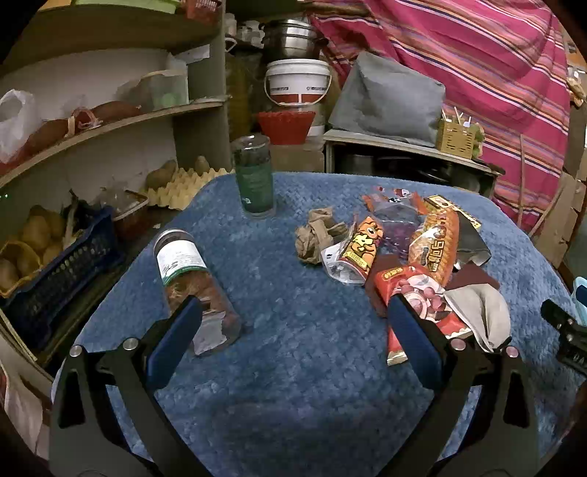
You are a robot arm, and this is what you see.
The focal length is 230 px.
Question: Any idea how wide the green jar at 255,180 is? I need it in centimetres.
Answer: Looks like 5.3 cm.

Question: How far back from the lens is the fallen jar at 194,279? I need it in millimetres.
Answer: Maybe 186 mm.

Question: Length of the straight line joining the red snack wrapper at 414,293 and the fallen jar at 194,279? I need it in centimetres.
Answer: approx 20.1 cm

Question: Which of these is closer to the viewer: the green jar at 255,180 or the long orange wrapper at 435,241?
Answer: That would be the long orange wrapper.

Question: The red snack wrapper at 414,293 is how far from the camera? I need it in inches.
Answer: I'd estimate 7.3 in.

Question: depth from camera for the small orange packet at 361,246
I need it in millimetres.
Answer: Its depth is about 249 mm.

